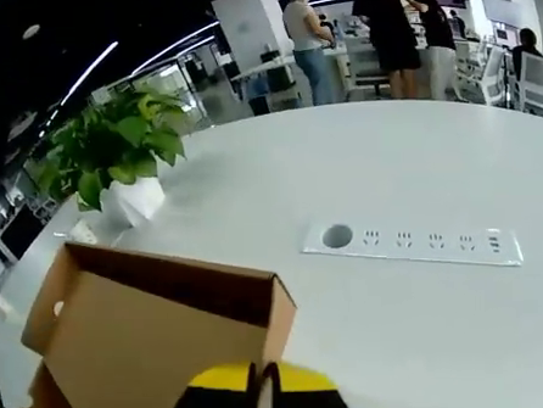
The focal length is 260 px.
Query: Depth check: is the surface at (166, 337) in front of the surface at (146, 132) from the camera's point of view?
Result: Yes.
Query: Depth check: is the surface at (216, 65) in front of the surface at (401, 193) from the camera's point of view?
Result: No.
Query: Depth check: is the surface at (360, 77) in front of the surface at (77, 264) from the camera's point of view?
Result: No.
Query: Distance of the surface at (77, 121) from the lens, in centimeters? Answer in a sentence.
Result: It's about 36.6 centimetres away.
